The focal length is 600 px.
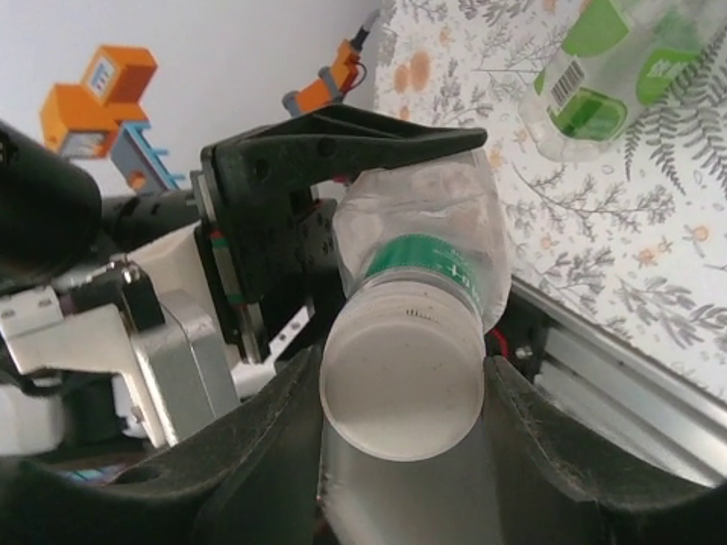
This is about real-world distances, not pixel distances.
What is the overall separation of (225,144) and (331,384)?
0.107m

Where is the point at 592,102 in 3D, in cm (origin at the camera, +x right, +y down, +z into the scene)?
(13.3, -9.9, 33.8)

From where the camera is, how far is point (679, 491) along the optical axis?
6.4 cm

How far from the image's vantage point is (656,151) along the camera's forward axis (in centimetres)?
36.0

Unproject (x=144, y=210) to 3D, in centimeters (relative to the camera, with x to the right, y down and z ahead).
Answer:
(-9.5, -2.7, 27.1)

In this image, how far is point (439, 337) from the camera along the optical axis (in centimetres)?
13.4

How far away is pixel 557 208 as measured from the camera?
44.6cm

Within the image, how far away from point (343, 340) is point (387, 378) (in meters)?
0.014

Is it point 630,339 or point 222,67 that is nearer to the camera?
point 630,339

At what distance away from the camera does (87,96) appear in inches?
25.58

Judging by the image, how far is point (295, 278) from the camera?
26.8cm

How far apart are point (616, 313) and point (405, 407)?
30.9 centimetres

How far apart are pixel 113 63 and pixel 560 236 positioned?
49.6 centimetres

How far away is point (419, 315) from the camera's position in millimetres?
136

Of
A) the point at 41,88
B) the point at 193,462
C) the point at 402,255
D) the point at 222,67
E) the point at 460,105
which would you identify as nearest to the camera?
the point at 193,462

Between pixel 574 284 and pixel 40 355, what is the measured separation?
36.4 cm

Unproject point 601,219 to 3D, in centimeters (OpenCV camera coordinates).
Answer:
(16.7, -3.7, 40.6)

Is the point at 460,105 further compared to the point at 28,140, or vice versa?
the point at 460,105

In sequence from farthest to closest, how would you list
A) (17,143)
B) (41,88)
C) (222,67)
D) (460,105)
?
(222,67)
(41,88)
(460,105)
(17,143)

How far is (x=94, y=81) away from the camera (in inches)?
25.47

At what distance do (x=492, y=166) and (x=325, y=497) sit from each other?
0.736 m

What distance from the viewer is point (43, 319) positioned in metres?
0.169

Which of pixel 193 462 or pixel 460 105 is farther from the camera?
pixel 460 105
